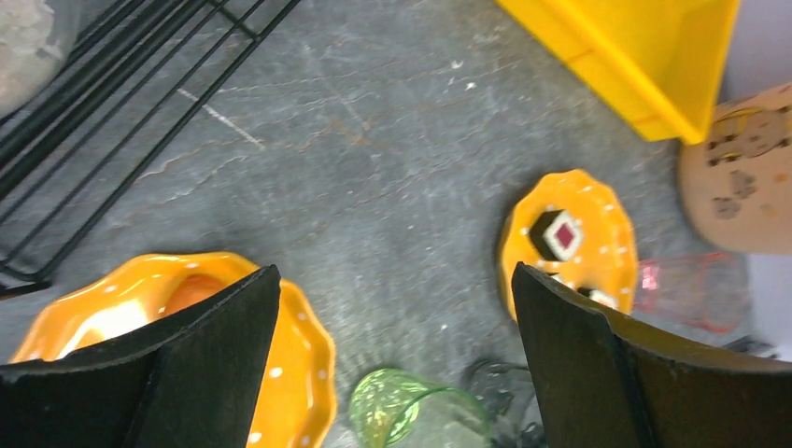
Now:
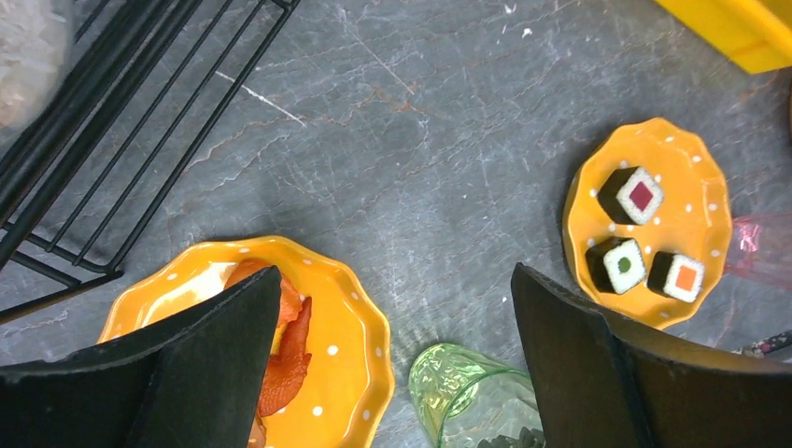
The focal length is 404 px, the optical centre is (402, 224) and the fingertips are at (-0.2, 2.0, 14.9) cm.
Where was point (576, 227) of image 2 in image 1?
[510, 261]
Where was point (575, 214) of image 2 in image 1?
[509, 249]
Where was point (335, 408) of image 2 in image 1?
[274, 434]
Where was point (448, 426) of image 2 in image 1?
out of view
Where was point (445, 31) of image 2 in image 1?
[399, 76]
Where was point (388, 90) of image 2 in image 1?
[344, 123]
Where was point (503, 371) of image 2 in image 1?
[445, 390]
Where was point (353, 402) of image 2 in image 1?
[292, 428]
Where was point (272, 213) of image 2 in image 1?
[223, 230]
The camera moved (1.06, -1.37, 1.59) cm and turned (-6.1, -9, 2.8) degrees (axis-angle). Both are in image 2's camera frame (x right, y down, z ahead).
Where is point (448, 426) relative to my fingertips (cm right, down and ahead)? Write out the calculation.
In image 1: out of view, so can't triangulate
Depth: about 27.6 cm
Right of the camera: about 3.2 cm
Down from the camera: about 14.0 cm
From the fingertips = (right, down, depth) - fingertips = (3.2, 14.0, 27.6) - (-0.2, 2.0, 14.9) = (3.4, 12.0, 12.7) cm
If I closed now, would that point be between the fingertips? no
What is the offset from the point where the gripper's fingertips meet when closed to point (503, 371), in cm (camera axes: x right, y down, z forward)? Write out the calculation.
In image 1: (445, 390)
Lens distortion: small
With the camera's turn undone = (445, 390) rotated by (6.1, 9, -2.8) degrees = (515, 342)
Shift in y = 342 - 371 = -29 px
Pixels from centre = 342 - 224 = 118 px
Depth = (focal length * move down - pixels from centre * move ahead) / shift = (404 * (-1.37) - 118 * 1.59) / (-29) = (-553.48 - 187.62) / (-29) = -741.1 / (-29) = 25.6 cm
Right of the camera = (x - centre x) * depth / focal length = (503 - 402) * 25.6 / 404 = 6.4 cm
Down from the camera = (y - centre y) * depth / focal length = (371 - 224) * 25.6 / 404 = 9.3 cm
From the fingertips = (right, down, depth) - fingertips = (6.4, 9.3, 25.6) - (-0.2, 2.0, 14.9) = (6.6, 7.3, 10.7) cm
If I closed now, would that point be between the fingertips? no
